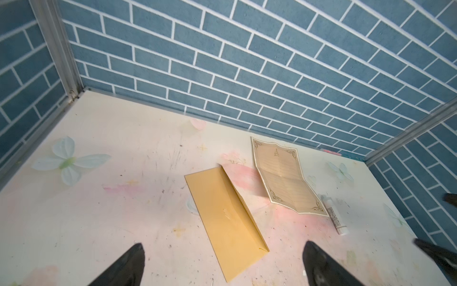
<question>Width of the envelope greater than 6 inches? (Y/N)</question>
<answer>N</answer>
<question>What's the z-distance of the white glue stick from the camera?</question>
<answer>Roughly 17.3 inches</answer>
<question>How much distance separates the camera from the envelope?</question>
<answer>Roughly 13.5 inches</answer>
